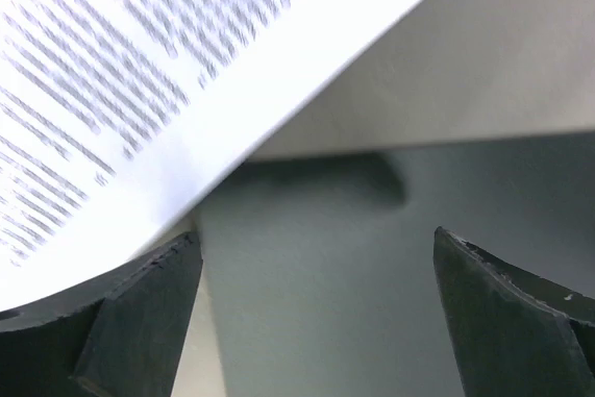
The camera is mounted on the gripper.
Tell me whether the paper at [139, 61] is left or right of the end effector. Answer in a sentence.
Compared with the jaws, the paper is off to the left.
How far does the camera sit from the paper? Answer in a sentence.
The estimated depth of the paper from the camera is 0.122m.
